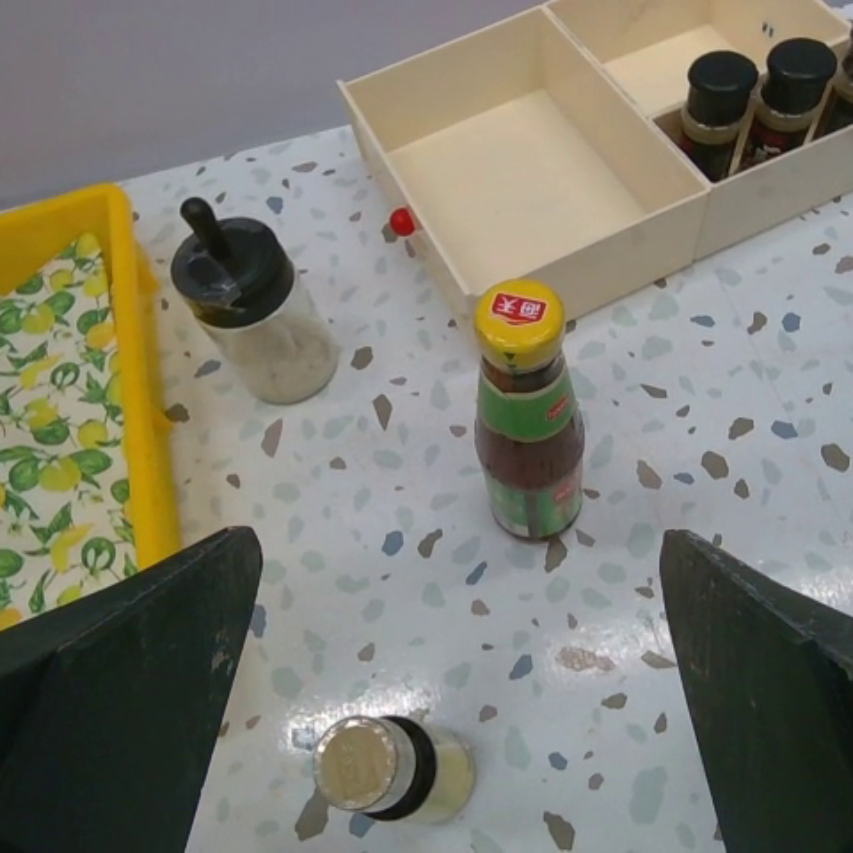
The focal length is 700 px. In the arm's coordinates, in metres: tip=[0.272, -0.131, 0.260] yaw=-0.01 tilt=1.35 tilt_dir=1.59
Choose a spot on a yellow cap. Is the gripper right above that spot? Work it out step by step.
Yellow cap: at (518, 320)
Going straight down, the gripper lands at: (525, 707)
Offset right in the picture ~ 0.012 m
Offset up in the picture ~ 0.102 m
Picture right, in the arm's axes = (cos(yaw), sin(yaw)) = (cos(-0.01), sin(-0.01)) = (1.000, -0.010)
Picture up, in the arm's axes = (-sin(yaw), cos(yaw)) = (0.010, 1.000)
Move = offset right * picture right + offset up * picture up = 0.012 * (1.000, -0.010) + 0.102 * (0.010, 1.000) = (0.013, 0.102) m
Target = tip + move = (0.272, -0.131) + (0.013, 0.102) = (0.285, -0.029) m
Distance to move = sqrt(0.013**2 + 0.102**2) = 0.103 m
Lined up (within 0.02 m)? 0.103 >= 0.02, so no
